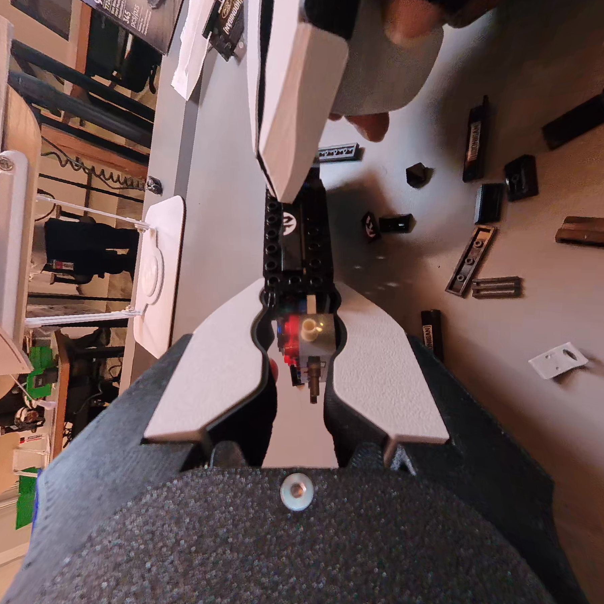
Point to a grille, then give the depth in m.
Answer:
(496,286), 0.113 m

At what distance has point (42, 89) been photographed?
1.343 ft

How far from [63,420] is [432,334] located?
1851 millimetres

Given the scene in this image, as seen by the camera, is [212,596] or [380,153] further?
[380,153]

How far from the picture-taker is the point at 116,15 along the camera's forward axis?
0.386 metres

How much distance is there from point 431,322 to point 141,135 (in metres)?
0.610

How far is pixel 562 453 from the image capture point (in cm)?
9.8

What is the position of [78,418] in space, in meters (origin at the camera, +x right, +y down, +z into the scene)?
(-1.189, 0.622, 1.434)

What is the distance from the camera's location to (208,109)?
1.078 feet

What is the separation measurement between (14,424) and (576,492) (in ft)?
8.286

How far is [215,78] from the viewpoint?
318 mm

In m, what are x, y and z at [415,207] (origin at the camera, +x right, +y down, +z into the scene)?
(0.060, -0.049, 0.142)

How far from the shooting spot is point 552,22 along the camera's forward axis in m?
0.109

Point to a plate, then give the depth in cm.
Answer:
[475,258], 12.0 cm

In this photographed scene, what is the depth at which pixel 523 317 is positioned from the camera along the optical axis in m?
0.108

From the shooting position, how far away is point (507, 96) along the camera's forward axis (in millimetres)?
118

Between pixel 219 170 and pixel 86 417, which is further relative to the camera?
pixel 86 417

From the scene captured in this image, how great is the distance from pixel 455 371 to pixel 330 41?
0.130 m

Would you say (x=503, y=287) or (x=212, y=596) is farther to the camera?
(x=503, y=287)
